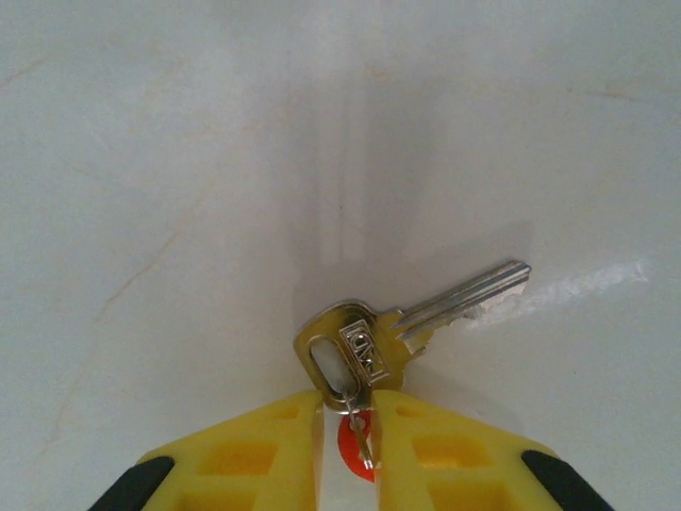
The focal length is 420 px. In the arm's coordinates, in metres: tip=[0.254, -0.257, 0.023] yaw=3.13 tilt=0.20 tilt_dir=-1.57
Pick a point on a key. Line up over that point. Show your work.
Key: at (426, 320)
Where the gripper would land: (348, 403)
Offset right in the image ≈ 0.018 m
Offset up in the image ≈ 0.020 m
Image right, in the arm's axes = (cos(yaw), sin(yaw)) = (cos(3.13), sin(3.13)) = (-1.000, 0.012)
Image up, in the arm's axes = (-sin(yaw), cos(yaw)) = (-0.012, -1.000)
Move = offset right × image right + offset up × image up = 0.018 × (-1.000, 0.012) + 0.020 × (-0.012, -1.000) = (-0.018, -0.020) m
New position = tip + move = (0.254, -0.257) + (-0.018, -0.020) = (0.236, -0.277) m
Distance to move = √((-0.018)² + (-0.020)²) = 0.027 m
Lined up to begin with (within 0.02 m)? 0.027 ≥ 0.02, so no
